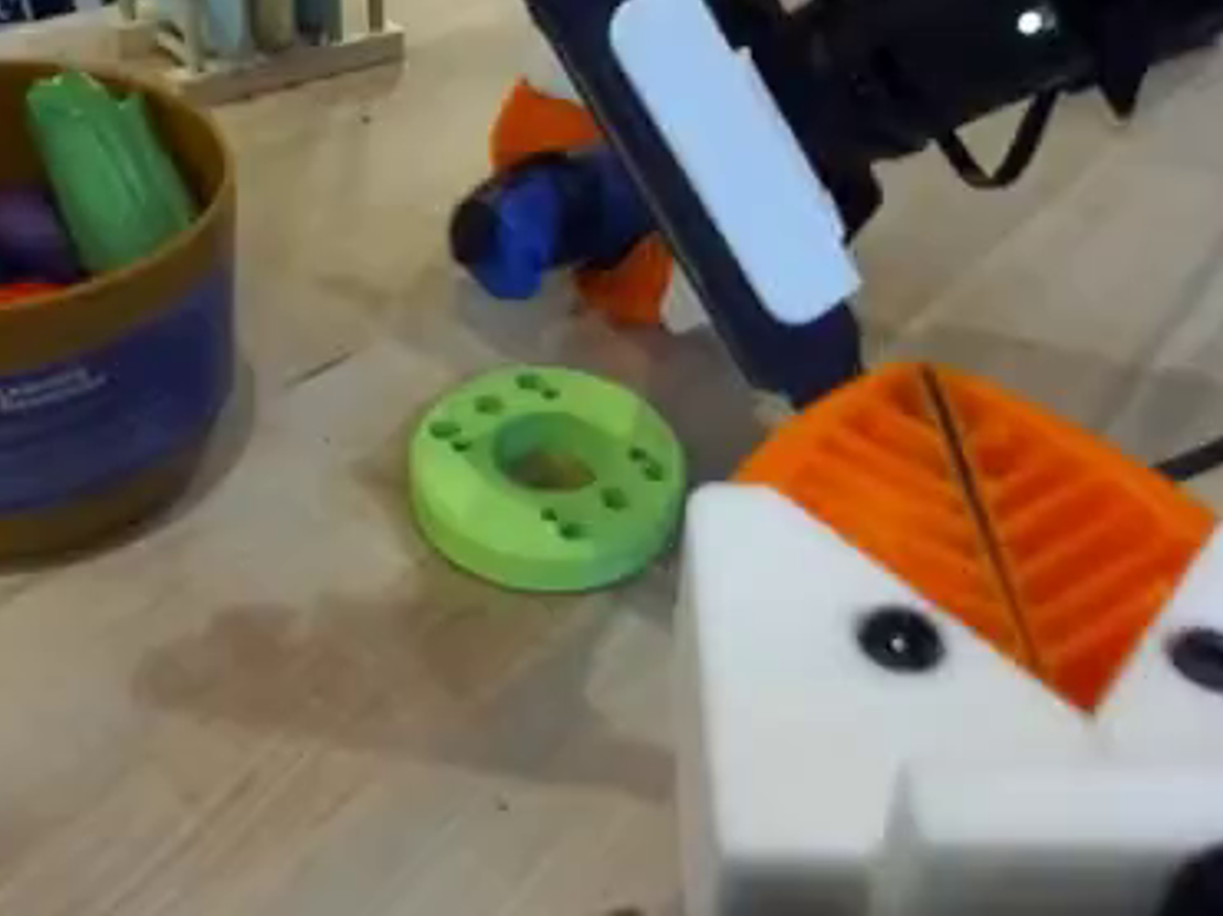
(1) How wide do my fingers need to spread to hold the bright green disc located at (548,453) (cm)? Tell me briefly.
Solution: Probably around 8.5 cm.
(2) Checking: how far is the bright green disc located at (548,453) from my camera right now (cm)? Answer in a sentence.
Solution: Its depth is about 40.7 cm.
